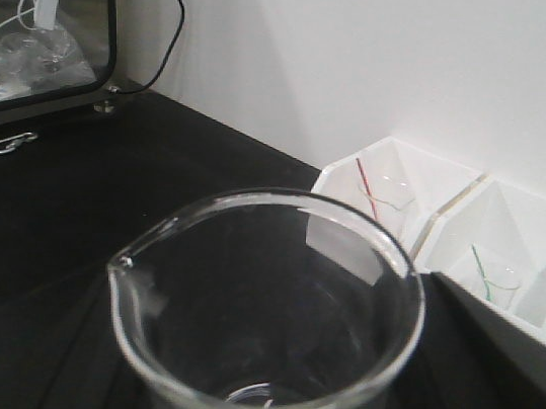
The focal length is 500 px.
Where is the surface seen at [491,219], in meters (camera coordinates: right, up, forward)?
(0.315, -0.021, 0.729)

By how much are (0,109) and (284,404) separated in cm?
86.9

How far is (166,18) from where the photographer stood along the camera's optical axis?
1050 millimetres

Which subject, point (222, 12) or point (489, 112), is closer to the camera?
point (489, 112)

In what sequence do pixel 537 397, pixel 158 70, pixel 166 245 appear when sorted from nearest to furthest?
pixel 537 397, pixel 166 245, pixel 158 70

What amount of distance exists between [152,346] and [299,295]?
38 millimetres

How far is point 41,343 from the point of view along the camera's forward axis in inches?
3.52

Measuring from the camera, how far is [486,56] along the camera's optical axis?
0.69m

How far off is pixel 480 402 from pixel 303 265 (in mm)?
52

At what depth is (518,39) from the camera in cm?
66.2

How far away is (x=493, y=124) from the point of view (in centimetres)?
71.7

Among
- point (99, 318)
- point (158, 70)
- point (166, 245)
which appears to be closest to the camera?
point (99, 318)

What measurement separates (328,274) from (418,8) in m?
0.71

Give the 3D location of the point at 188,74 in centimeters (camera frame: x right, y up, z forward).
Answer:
(-18.2, 28.2, 107.0)

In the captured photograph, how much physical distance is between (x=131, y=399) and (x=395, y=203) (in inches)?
25.73

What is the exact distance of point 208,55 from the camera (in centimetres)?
101.6

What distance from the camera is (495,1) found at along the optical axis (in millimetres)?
663

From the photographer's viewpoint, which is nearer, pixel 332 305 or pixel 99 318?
pixel 99 318

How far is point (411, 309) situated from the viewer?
100mm

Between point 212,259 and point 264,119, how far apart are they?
2.880 feet

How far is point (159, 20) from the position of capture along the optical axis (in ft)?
3.48

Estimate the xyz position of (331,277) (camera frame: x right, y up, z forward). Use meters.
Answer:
(0.014, -0.017, 0.119)

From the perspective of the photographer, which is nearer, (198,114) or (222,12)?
(222,12)
